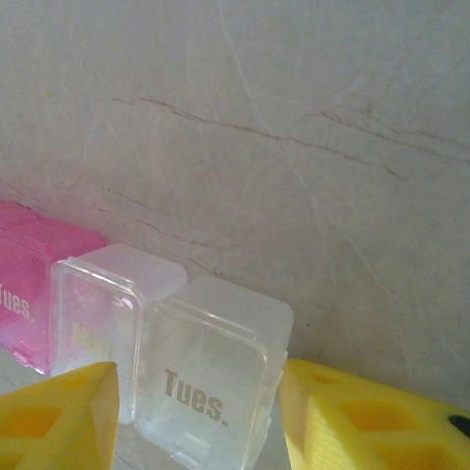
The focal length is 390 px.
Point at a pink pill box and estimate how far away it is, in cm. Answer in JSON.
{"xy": [23, 250], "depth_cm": 10.2}
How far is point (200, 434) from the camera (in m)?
0.09
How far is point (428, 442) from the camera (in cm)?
5.7
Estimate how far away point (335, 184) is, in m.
0.08
